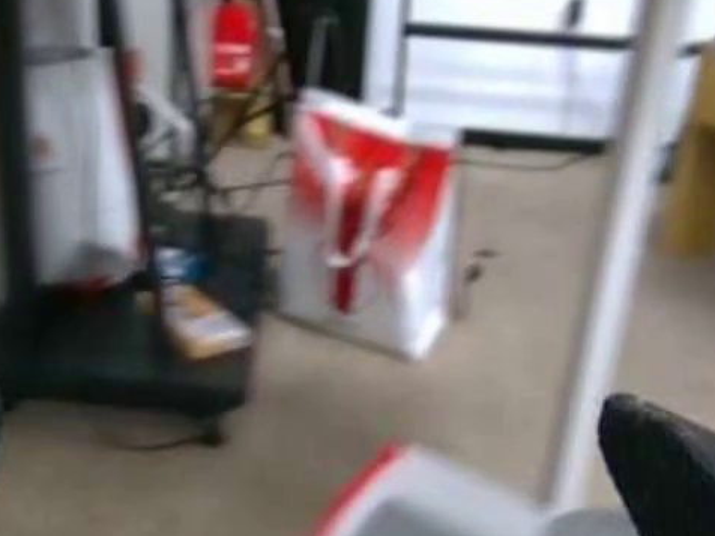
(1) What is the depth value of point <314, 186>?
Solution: 1.298 metres
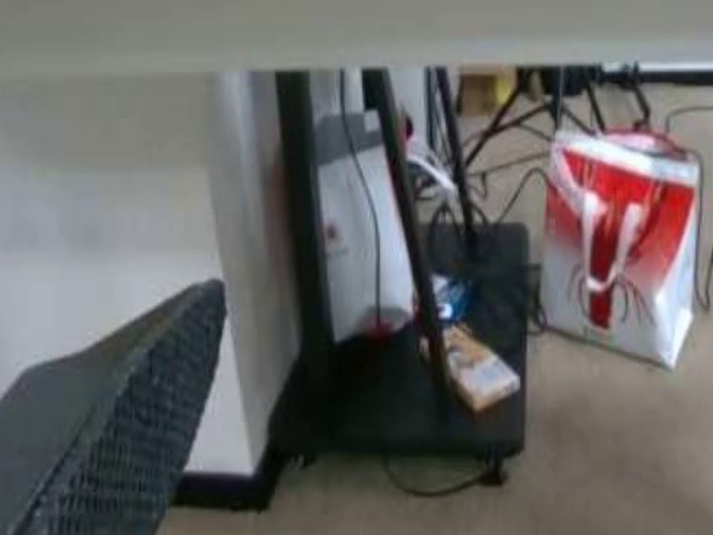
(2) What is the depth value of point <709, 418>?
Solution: 1.172 metres
